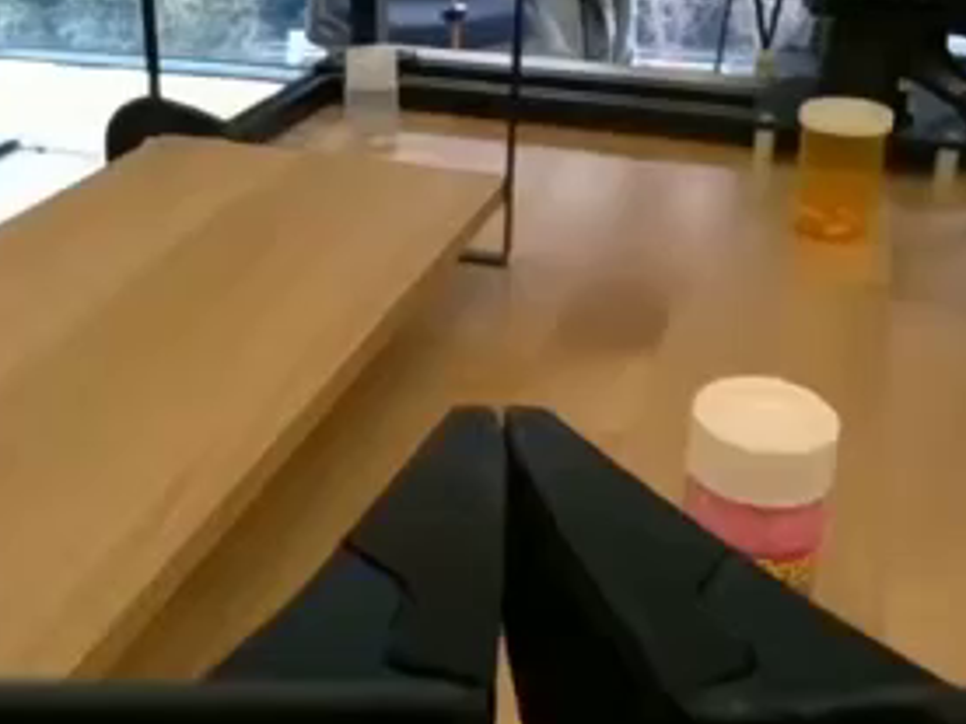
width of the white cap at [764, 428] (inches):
1.4
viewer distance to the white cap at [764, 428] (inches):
11.8
